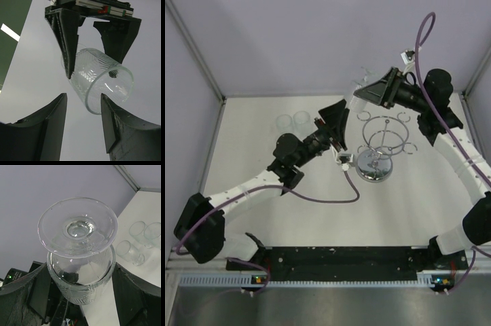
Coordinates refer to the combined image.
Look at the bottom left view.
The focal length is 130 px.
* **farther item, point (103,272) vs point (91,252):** Point (103,272).
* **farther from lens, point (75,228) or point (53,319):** Point (53,319).
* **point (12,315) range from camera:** 6.4 centimeters.
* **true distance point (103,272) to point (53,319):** 16.3 centimeters.
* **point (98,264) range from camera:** 12.1 centimeters.
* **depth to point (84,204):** 11.0 centimeters.
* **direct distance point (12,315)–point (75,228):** 6.9 centimeters.
